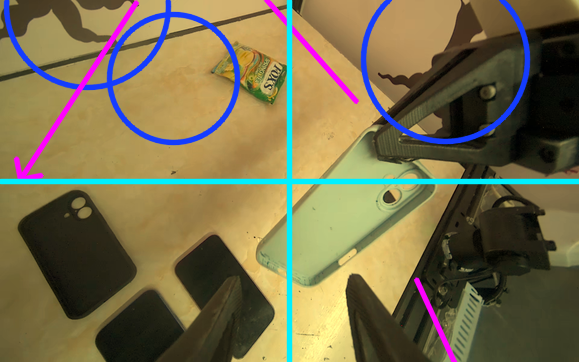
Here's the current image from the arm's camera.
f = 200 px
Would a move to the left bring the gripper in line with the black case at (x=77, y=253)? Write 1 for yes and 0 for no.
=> 1
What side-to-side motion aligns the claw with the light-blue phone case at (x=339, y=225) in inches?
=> right by 1.7
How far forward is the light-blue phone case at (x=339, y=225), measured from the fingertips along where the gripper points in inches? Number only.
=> 3.0
